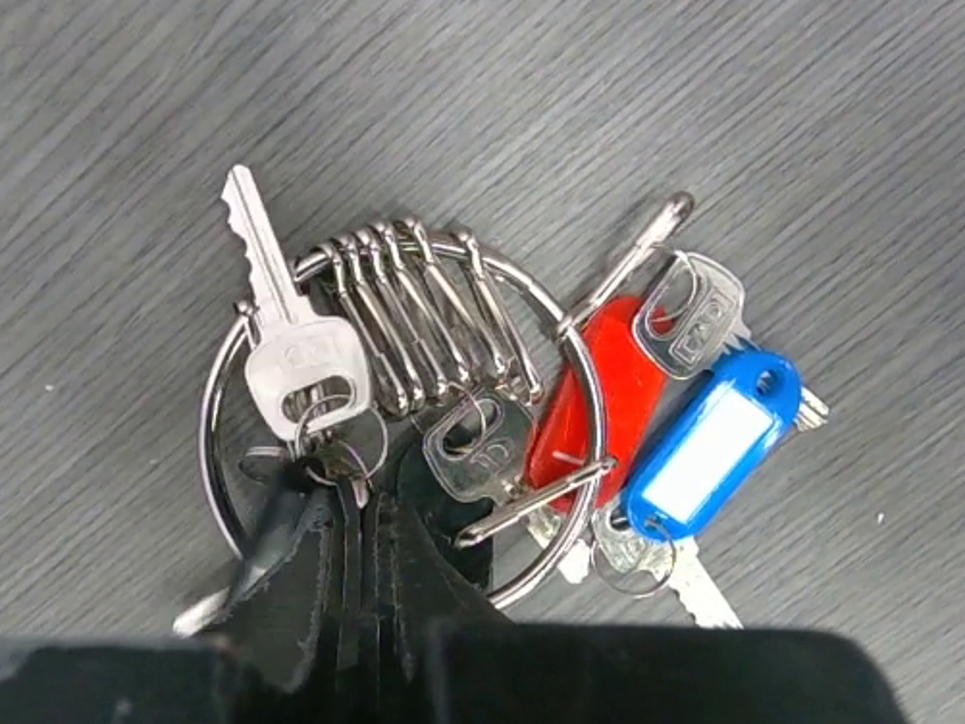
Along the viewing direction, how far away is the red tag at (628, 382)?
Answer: 16.0 centimetres
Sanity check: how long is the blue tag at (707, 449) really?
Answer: 4.9 centimetres
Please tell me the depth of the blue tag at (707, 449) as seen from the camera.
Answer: 16.3 centimetres
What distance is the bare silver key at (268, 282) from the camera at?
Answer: 14.5 centimetres
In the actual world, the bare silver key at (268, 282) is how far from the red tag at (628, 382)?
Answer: 7.8 centimetres
